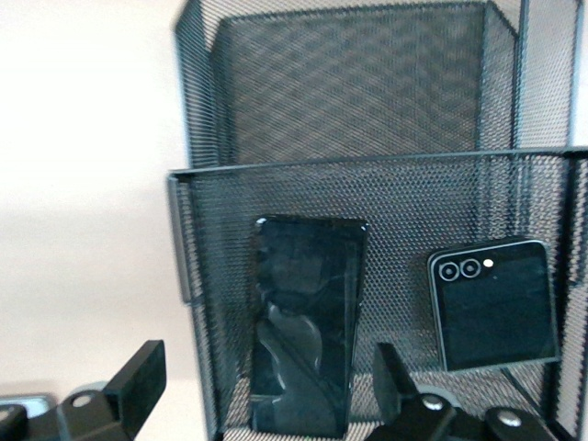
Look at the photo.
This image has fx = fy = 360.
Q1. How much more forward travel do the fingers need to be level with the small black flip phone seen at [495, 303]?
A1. 2.3 inches.

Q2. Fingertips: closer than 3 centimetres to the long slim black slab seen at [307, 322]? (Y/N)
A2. N.

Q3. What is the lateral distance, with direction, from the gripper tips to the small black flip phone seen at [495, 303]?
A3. 5.4 inches to the right.

